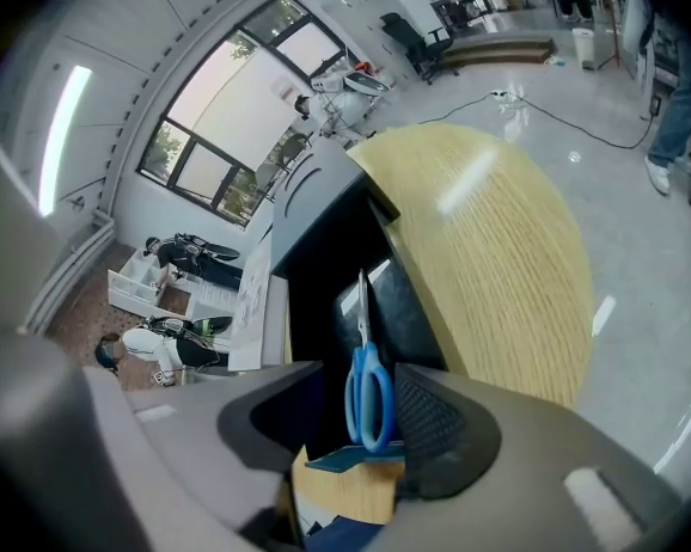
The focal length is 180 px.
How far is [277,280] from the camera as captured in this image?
0.287 meters

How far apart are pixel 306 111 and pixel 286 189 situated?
7.419ft

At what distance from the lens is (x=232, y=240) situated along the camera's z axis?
114.31 inches

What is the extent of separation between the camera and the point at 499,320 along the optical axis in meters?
0.097

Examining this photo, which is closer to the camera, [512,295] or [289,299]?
[512,295]

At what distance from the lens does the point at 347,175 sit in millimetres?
157

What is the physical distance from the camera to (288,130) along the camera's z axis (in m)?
2.334

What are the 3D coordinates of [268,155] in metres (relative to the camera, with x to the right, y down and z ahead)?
(-1.249, -1.890, 2.434)

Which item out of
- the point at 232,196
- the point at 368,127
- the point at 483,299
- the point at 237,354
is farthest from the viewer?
the point at 232,196

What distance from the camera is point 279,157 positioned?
6.904ft

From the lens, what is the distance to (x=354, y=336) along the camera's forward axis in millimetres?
170

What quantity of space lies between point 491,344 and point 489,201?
11.9 cm

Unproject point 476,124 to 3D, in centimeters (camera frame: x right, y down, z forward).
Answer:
(103.9, -124.0, 96.9)

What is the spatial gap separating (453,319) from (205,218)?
11.568 feet

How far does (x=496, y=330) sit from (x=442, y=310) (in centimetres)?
4.2

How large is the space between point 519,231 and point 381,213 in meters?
0.126

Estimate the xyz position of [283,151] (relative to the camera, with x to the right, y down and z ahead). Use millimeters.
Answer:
(-852, -1671, 2079)

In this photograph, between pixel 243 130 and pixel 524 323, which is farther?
pixel 243 130

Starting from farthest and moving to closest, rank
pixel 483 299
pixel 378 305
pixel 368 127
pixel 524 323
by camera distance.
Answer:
pixel 368 127 > pixel 378 305 > pixel 483 299 > pixel 524 323

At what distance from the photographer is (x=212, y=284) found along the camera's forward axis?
84.29 inches

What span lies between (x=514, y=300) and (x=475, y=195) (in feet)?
0.327

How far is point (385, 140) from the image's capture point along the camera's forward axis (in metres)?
0.257

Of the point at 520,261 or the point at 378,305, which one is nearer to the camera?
the point at 520,261
